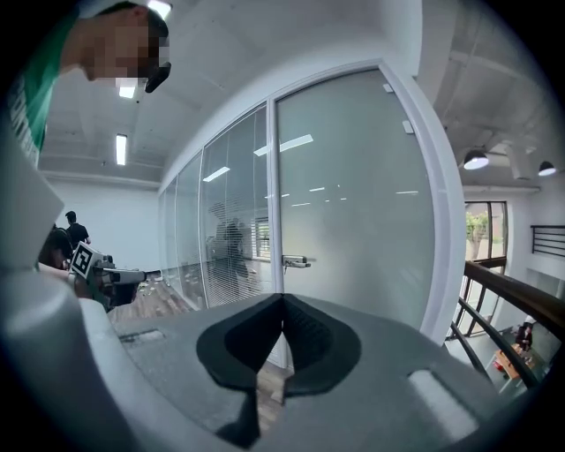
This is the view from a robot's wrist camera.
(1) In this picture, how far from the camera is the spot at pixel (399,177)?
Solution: about 491 mm
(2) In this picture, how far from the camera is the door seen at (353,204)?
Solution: about 616 mm
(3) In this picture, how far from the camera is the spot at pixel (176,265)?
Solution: about 1826 mm
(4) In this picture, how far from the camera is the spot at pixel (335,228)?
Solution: about 665 mm
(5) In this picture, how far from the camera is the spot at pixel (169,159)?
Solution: about 2233 mm
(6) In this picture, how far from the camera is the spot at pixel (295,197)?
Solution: about 787 mm
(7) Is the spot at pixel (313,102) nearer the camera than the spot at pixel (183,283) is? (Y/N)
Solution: Y
